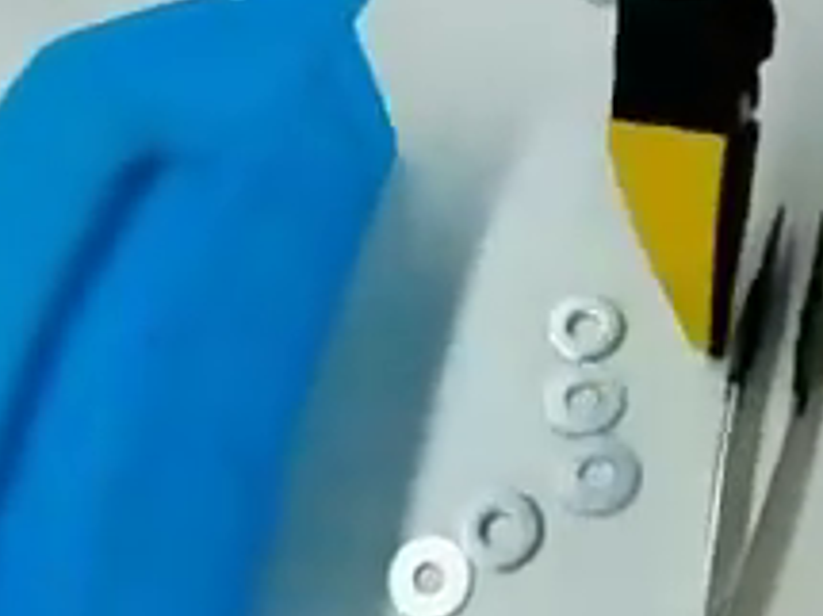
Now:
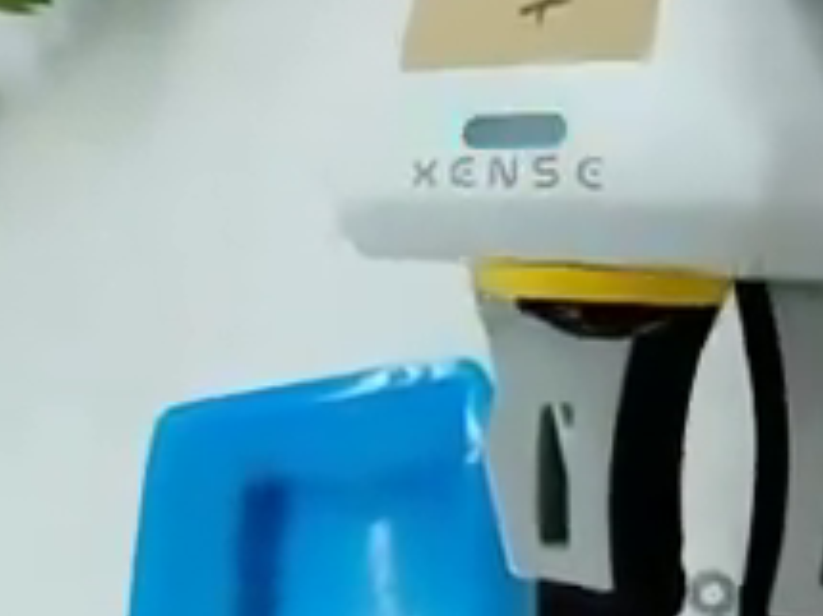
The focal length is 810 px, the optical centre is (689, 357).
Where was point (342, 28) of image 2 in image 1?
out of view
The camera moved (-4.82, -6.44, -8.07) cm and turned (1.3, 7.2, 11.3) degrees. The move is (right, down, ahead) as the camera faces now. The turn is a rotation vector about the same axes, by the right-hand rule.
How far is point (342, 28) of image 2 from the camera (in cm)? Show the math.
Match in image 1: out of view, so can't triangulate
Depth by eye ≈ 42.4 cm
